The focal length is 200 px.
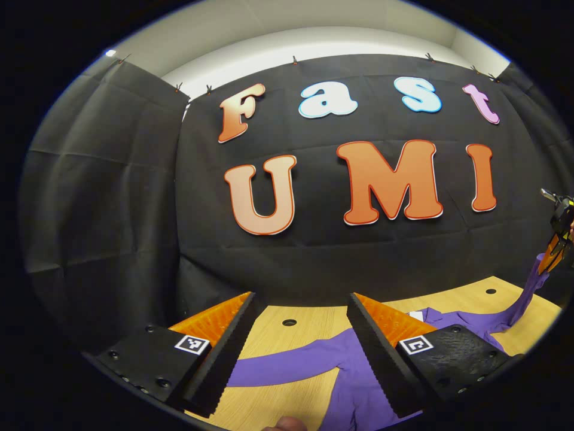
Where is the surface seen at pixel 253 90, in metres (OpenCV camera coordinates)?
(-0.197, -0.759, 0.815)

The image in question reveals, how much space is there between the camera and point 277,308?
78.5 centimetres

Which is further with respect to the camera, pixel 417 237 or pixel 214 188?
pixel 214 188

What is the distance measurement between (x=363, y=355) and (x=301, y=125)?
3.106 ft

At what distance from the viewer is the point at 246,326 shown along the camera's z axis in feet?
0.369

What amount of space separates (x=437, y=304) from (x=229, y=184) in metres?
1.055

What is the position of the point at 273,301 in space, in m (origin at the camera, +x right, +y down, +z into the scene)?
(-0.070, 0.459, 0.815)

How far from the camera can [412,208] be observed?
569 mm

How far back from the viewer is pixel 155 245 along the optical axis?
2.376 feet

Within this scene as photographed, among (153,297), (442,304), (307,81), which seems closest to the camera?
(442,304)

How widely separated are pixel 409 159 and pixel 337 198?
1.052ft

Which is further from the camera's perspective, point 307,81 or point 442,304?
point 307,81

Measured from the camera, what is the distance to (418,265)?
0.598 metres

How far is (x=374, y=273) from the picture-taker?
2.158ft

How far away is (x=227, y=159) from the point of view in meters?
0.830

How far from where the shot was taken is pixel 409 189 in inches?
22.32

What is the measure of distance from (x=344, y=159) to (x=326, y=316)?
0.690 meters
